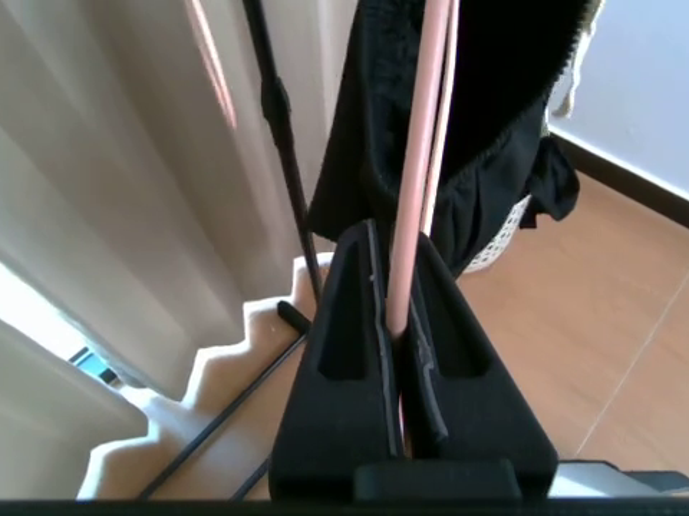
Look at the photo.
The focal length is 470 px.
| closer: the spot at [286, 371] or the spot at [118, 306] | the spot at [118, 306] |
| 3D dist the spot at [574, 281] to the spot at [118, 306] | 118.6 centimetres |
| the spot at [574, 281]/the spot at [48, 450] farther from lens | the spot at [574, 281] |
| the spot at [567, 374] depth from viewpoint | 118.8 centimetres |
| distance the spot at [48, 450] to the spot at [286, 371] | 54.7 centimetres |
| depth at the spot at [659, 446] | 107.9 centimetres |
